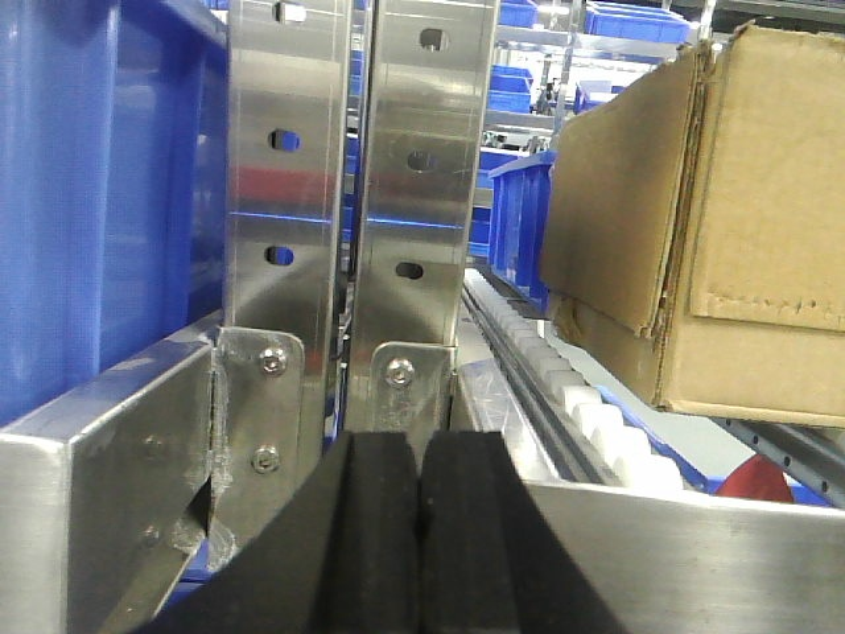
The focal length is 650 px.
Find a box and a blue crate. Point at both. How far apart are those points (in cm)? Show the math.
Box: at (693, 258), depth ≈ 33.6 cm
Blue crate: at (520, 181), depth ≈ 80.7 cm
Gap across the image ≈ 11.8 cm
Depth gap = 80.7 − 33.6 = 47.1 cm
Total distance = √(gap across the image² + depth gap²) = √(11.8² + 47.1²) = 48.6 cm
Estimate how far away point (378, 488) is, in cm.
9.0
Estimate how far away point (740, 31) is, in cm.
30.7
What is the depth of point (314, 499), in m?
0.087
